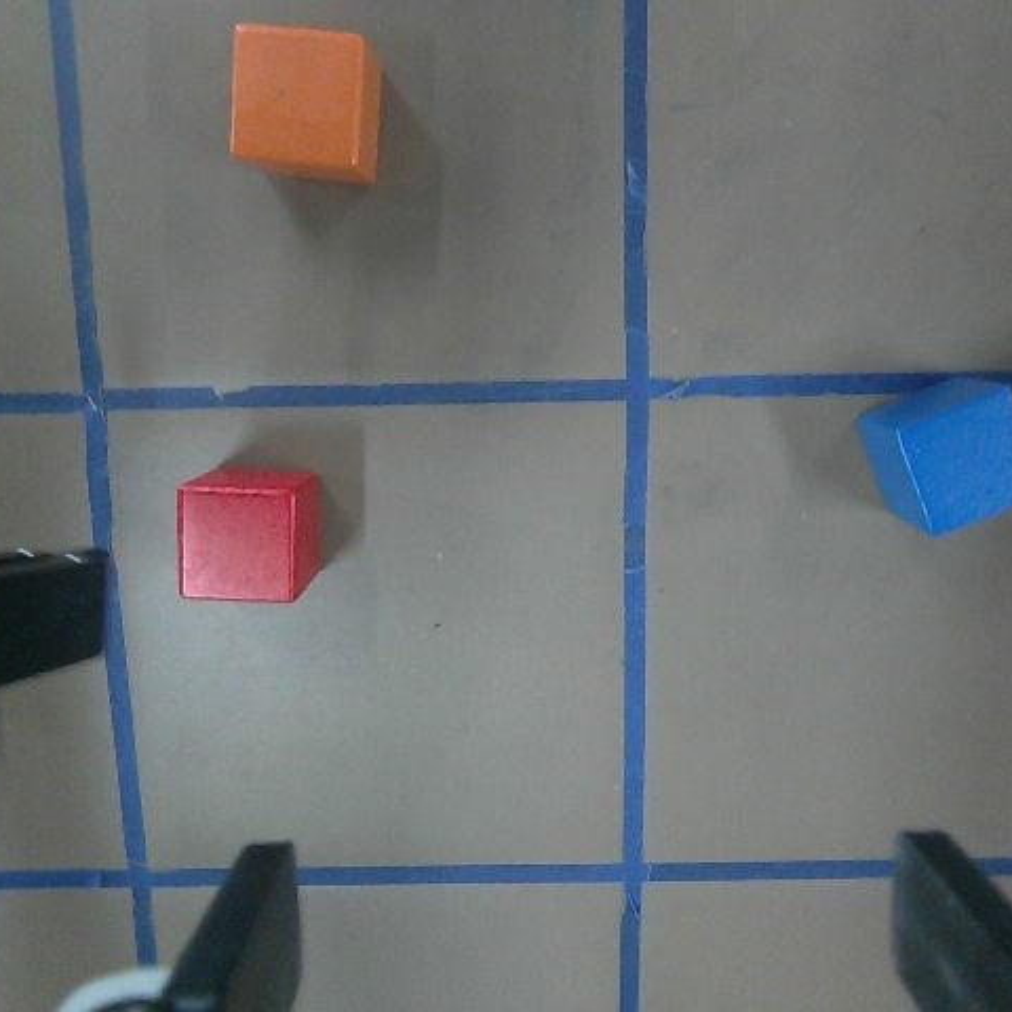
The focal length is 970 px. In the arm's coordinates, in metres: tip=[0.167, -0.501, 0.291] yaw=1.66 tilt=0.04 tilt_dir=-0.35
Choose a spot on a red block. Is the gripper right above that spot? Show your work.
Red block: pixel (247, 521)
Going straight down, the gripper lands at: (556, 548)
Offset right in the image ≈ -0.127 m
Offset up in the image ≈ 0.022 m
Image right, in the arm's axes = (cos(yaw), sin(yaw)) = (cos(1.66), sin(1.66)) = (-0.089, 0.996)
Image up, in the arm's axes = (-sin(yaw), cos(yaw)) = (-0.996, -0.089)
Move = offset right × image right + offset up × image up = -0.127 × (-0.089, 0.996) + 0.022 × (-0.996, -0.089) = (-0.011, -0.128) m
New position = tip + move = (0.167, -0.501) + (-0.011, -0.128) = (0.156, -0.629) m
Length of the move = √((-0.011)² + (-0.128)²) = 0.128 m
Lined up (within 0.02 m)? 0.128 ≥ 0.02, so no
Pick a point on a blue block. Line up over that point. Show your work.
Blue block: pixel (949, 448)
Going straight down, the gripper lands at: (556, 548)
Offset right in the image ≈ 0.158 m
Offset up in the image ≈ 0.048 m
Image right, in the arm's axes = (cos(yaw), sin(yaw)) = (cos(1.66), sin(1.66)) = (-0.089, 0.996)
Image up, in the arm's axes = (-sin(yaw), cos(yaw)) = (-0.996, -0.089)
Move = offset right × image right + offset up × image up = 0.158 × (-0.089, 0.996) + 0.048 × (-0.996, -0.089) = (-0.062, 0.153) m
New position = tip + move = (0.167, -0.501) + (-0.062, 0.153) = (0.105, -0.348) m
Length of the move = √((-0.062)² + 0.153²) = 0.165 m
Lined up to begin with (within 0.02 m)? 0.165 ≥ 0.02, so no
